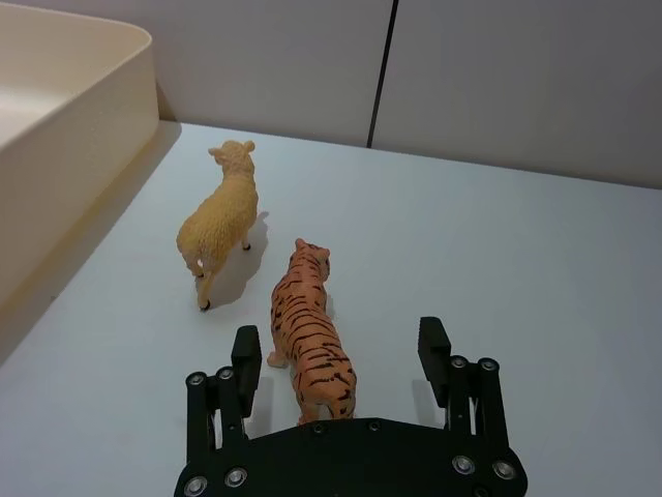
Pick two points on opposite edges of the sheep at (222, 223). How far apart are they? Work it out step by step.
Real size ~ 3.2 cm
Edge pixels: (193, 212), (247, 233)
Size in pixels = sqrt((247 - 193)**2 + (233 - 212)**2) = 58 px
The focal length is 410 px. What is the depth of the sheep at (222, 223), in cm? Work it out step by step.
Distance = focal length * real size / size in pixels = 410 * 3.2 / 58 = 22.6 cm
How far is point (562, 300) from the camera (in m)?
0.28
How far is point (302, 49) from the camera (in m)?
0.35
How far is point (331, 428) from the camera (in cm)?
11.4
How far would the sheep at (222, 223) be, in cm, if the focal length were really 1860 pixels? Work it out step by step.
Distance = focal length * real size / size in pixels = 1860 * 3.2 / 58 = 102.6 cm
